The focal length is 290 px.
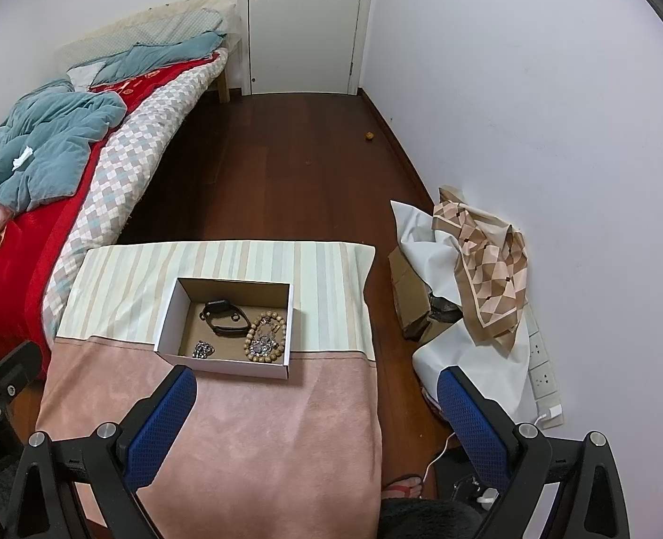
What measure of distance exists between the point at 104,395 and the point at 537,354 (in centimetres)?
98.2

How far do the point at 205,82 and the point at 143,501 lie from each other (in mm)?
1630

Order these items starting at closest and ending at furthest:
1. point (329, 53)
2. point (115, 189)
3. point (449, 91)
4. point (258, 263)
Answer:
point (258, 263) < point (115, 189) < point (449, 91) < point (329, 53)

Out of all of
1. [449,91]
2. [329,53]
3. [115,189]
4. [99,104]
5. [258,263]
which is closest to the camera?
[258,263]

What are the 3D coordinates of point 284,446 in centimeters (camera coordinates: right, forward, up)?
(-6.2, 33.6, -23.9)

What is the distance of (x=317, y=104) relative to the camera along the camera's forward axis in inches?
76.54

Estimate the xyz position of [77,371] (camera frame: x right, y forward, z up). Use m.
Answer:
(-0.428, 0.327, -0.167)

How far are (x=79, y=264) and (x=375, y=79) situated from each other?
206.0 cm

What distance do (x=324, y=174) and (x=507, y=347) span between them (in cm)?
113.7

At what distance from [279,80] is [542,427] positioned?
258.2 centimetres

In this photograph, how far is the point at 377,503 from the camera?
0.990 ft

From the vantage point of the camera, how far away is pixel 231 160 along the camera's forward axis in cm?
141.9

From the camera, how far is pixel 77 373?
32.5 cm

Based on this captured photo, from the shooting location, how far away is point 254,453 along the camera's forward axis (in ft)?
1.064

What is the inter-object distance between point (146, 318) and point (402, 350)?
2.500ft

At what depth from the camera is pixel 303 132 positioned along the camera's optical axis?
1.652m

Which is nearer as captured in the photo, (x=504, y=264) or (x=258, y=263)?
(x=258, y=263)

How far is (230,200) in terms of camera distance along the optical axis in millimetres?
1235

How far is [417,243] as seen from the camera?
2.844 feet

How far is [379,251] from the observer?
115.6 centimetres

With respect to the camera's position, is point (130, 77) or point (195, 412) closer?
point (195, 412)

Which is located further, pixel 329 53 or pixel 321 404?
pixel 329 53

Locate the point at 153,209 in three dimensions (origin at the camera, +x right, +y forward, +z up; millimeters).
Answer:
(-833, 1164, 293)
